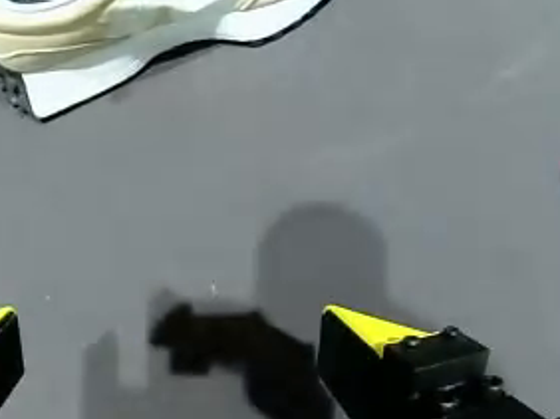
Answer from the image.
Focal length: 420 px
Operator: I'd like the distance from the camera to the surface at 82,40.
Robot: approximately 20.0 centimeters
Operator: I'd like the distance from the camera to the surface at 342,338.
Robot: approximately 10.6 centimeters
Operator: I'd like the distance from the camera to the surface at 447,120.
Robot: approximately 26.2 centimeters
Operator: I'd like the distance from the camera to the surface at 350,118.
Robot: approximately 25.7 centimeters
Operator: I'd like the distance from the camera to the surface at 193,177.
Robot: approximately 24.2 centimeters
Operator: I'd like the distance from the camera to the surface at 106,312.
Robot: approximately 22.0 centimeters
